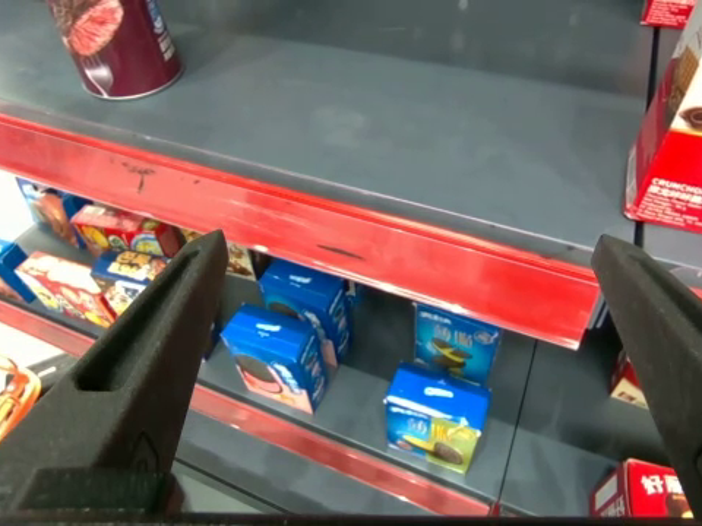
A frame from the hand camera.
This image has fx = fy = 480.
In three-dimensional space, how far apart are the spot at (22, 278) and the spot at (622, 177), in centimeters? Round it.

About 76 cm.

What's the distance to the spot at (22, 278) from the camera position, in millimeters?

About 696 mm.

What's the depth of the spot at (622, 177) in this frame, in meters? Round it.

About 0.24 m.

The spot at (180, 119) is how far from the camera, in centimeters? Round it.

About 31 cm.

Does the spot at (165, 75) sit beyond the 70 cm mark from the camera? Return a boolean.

False

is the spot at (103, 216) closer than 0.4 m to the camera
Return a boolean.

False

